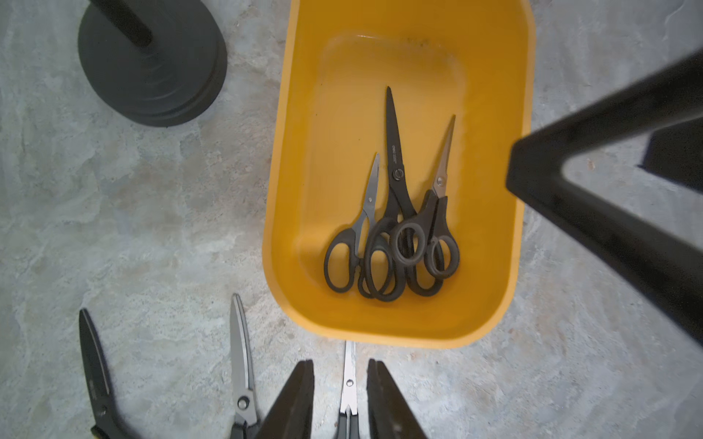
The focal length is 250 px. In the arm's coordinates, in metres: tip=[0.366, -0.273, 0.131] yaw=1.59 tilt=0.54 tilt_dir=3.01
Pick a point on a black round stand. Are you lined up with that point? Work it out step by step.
Black round stand: at (152, 52)
Spot straight below the gripper: (333, 301)
Offset right in the picture ≈ -0.140 m
Offset up in the picture ≈ 0.181 m
Picture right, in the arm's axes = (cos(yaw), sin(yaw)) = (cos(1.59), sin(1.59)) = (-0.019, 1.000)
Picture up, in the arm's axes = (-sin(yaw), cos(yaw)) = (-1.000, -0.019)
Move = offset right * picture right + offset up * picture up = -0.140 * (-0.019, 1.000) + 0.181 * (-1.000, -0.019) = (-0.178, -0.143) m
Target = tip + move = (0.366, -0.273) + (-0.178, -0.143) = (0.188, -0.416) m
Distance to move = sqrt((-0.178)^2 + (-0.143)^2) = 0.228 m
Lined up (within 0.02 m)? 0.228 >= 0.02, so no
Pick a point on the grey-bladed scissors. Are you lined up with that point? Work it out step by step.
Grey-bladed scissors: at (245, 386)
Spot straight below the gripper: (333, 301)
Offset right in the picture ≈ -0.070 m
Offset up in the picture ≈ -0.065 m
Picture right, in the arm's axes = (cos(yaw), sin(yaw)) = (cos(1.59), sin(1.59)) = (-0.019, 1.000)
Picture up, in the arm's axes = (-sin(yaw), cos(yaw)) = (-1.000, -0.019)
Move = offset right * picture right + offset up * picture up = -0.070 * (-0.019, 1.000) + (-0.065) * (-1.000, -0.019) = (0.066, -0.069) m
Target = tip + move = (0.366, -0.273) + (0.066, -0.069) = (0.432, -0.342) m
Distance to move = sqrt(0.066^2 + (-0.069)^2) = 0.095 m
Lined up (within 0.02 m)? 0.095 >= 0.02, so no
